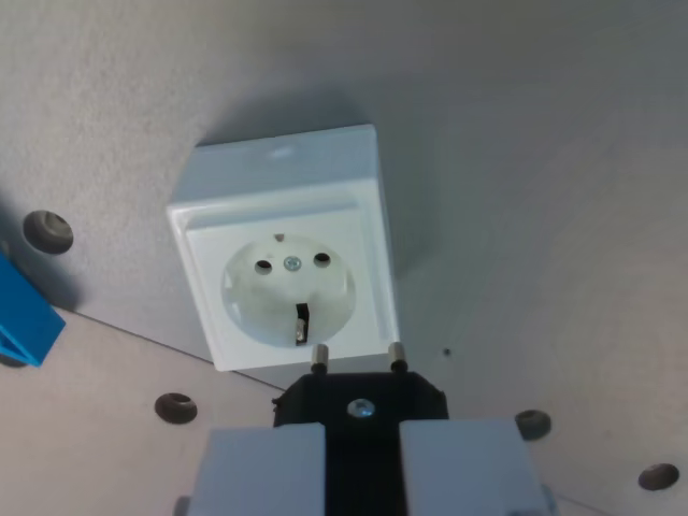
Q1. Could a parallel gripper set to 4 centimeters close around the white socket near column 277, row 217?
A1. No.

